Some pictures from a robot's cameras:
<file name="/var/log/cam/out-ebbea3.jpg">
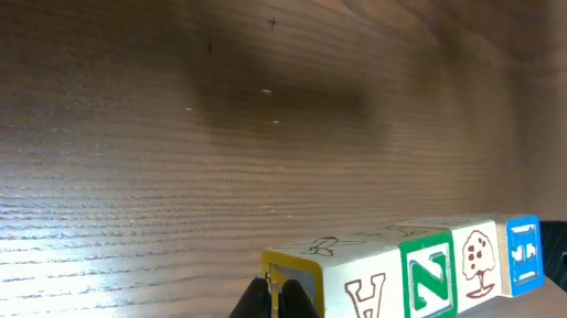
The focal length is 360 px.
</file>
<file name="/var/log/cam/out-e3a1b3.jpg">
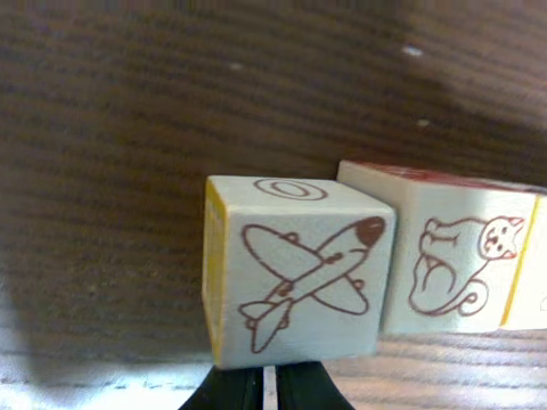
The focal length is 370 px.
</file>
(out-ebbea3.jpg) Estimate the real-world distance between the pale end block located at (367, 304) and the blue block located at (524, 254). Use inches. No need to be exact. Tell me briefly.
Around 4 inches, point to point.
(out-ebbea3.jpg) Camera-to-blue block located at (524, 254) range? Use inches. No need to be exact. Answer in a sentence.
I'd say 6 inches.
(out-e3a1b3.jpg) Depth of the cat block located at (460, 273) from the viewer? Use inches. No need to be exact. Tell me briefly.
Close to 3 inches.
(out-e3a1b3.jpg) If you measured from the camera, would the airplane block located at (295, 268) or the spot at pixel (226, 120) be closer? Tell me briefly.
Going with the airplane block located at (295, 268).
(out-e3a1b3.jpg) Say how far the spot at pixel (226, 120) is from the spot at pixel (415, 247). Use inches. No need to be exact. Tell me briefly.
Somewhere around 2 inches.
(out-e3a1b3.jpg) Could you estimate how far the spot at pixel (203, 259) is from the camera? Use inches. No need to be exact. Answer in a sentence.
It's about 4 inches away.
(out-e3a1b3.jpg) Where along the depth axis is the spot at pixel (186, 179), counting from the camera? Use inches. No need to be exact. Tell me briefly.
Around 3 inches.
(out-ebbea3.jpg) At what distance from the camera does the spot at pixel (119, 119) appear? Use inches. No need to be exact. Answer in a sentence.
It's 6 inches away.
